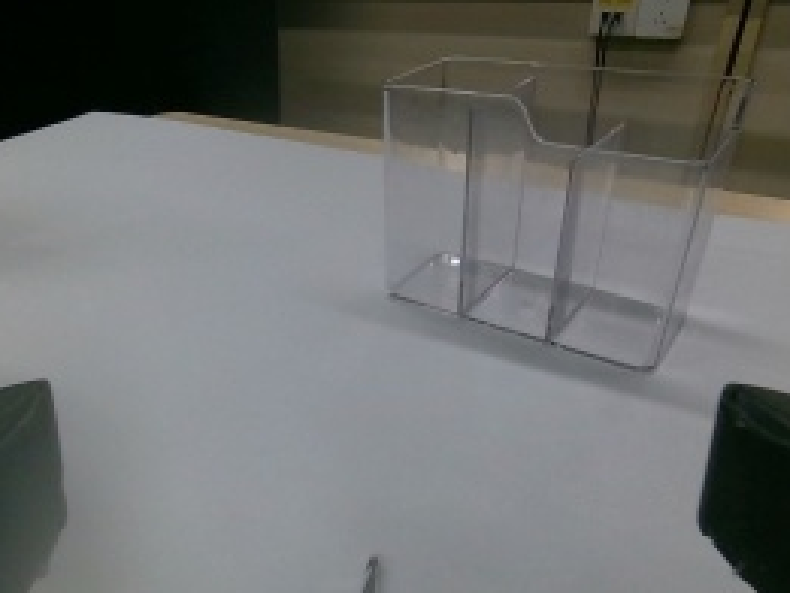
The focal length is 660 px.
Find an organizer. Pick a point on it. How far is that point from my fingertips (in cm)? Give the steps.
Where the fingertips would meet: at (371, 408), depth ≈ 11.2 cm
Organizer: at (558, 161), depth ≈ 23.9 cm
Forward = object depth - fingertip depth = 23.9 - 11.2 = 12.7 cm
Right of the fingertips ≈ 7.9 cm
Down from the fingertips ≈ -8.1 cm
Total distance = sqrt(forward^2 + right^2 + down^2) = sqrt(12.7^2 + 7.9^2 + (-8.1)^2) = 17.0 cm
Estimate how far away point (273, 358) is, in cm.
28.8
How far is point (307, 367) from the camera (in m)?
0.281
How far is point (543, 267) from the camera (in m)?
0.265
